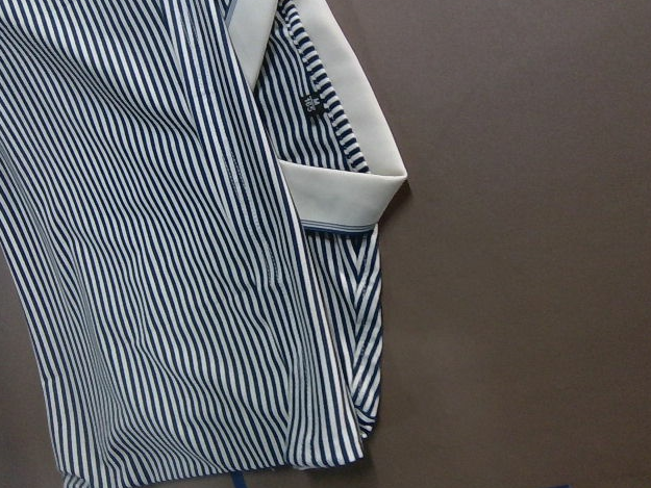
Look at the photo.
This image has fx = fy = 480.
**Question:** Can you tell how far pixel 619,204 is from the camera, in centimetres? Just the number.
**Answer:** 25.5

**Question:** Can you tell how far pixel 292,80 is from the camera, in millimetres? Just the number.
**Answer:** 311

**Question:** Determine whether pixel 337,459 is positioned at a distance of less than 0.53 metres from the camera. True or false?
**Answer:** true

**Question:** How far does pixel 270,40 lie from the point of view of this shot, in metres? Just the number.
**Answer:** 0.312

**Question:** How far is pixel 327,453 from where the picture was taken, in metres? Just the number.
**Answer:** 0.286

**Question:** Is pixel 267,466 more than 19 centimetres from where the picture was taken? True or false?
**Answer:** true

